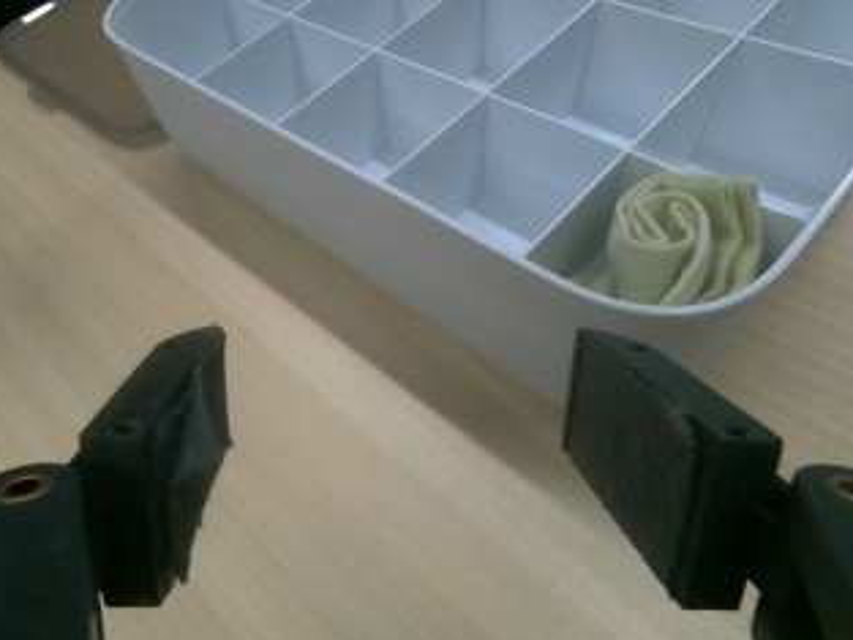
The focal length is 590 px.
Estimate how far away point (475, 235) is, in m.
0.169
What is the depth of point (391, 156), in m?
0.308
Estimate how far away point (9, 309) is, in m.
0.304
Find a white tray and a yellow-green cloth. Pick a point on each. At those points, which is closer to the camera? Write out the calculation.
White tray: pixel (598, 102), depth ~ 29.7 cm
Yellow-green cloth: pixel (685, 235), depth ~ 17.7 cm
Depths: 17.7 < 29.7
Answer: yellow-green cloth
